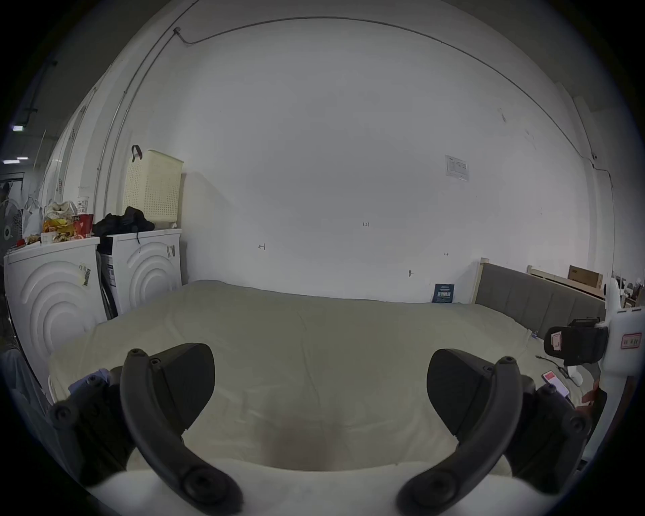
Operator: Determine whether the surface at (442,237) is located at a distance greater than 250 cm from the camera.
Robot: Nope
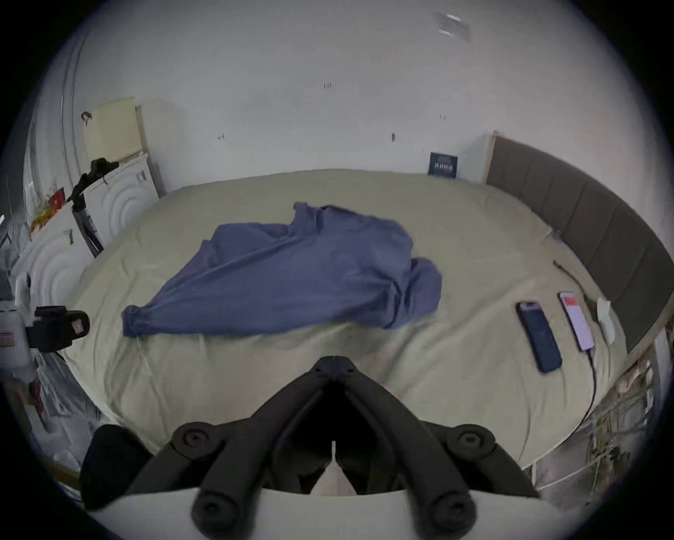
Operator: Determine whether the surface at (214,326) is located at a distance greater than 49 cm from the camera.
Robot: Nope
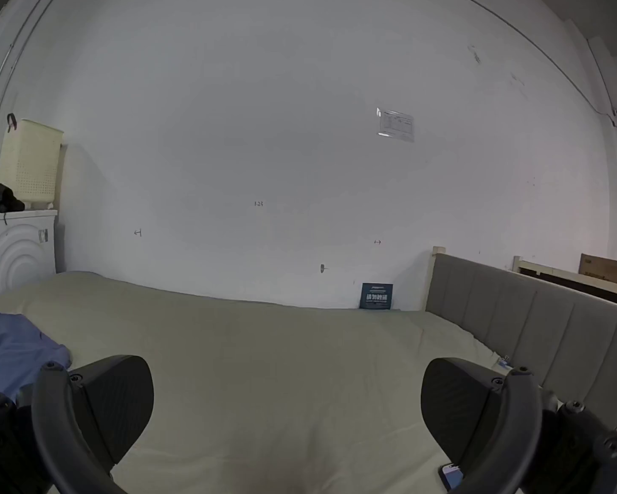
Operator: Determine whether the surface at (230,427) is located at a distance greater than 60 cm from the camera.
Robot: Nope
